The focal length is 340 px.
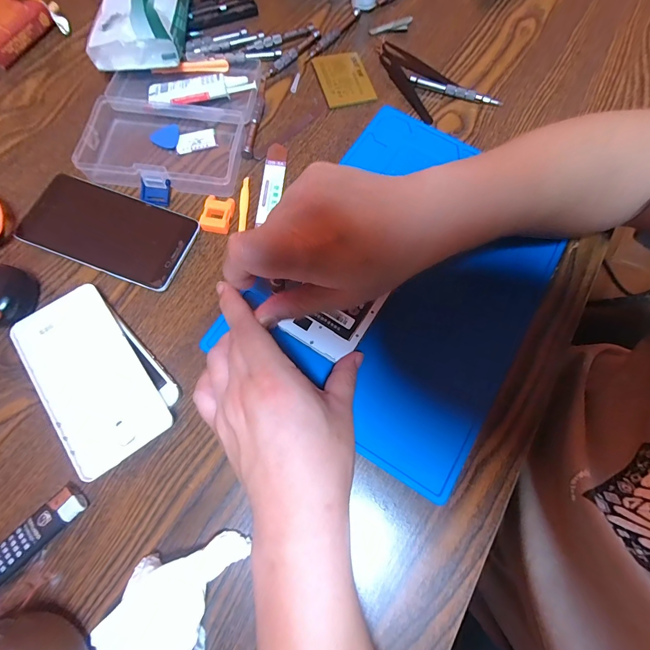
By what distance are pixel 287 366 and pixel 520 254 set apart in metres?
0.252

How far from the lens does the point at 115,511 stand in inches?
9.88

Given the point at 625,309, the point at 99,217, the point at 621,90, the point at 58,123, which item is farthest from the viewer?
the point at 625,309

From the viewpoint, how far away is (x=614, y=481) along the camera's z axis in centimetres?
25.9

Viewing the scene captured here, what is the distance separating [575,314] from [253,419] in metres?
0.301

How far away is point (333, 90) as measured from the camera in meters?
0.379

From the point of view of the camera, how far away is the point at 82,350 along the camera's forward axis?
0.276 meters

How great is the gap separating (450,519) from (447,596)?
0.049 metres

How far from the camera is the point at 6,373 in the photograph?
279 millimetres

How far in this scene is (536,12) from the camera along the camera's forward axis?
0.431 m

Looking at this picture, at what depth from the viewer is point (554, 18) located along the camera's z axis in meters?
0.430

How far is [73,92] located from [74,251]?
0.202m

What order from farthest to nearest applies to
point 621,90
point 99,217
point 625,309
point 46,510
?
point 625,309, point 621,90, point 99,217, point 46,510

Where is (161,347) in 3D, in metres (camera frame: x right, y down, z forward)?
(-0.137, 0.019, 0.288)

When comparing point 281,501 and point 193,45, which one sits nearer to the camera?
point 281,501

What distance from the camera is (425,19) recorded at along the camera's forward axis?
424mm

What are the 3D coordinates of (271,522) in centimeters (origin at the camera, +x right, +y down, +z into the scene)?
(-3.1, 11.3, 19.6)

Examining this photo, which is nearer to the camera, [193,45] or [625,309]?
[193,45]

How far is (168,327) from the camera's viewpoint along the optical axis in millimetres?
294

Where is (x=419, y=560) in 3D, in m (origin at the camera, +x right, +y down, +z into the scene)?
(0.067, 0.169, 0.246)

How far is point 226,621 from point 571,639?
217mm

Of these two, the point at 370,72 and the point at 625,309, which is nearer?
the point at 370,72

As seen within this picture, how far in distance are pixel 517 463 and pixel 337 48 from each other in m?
0.477
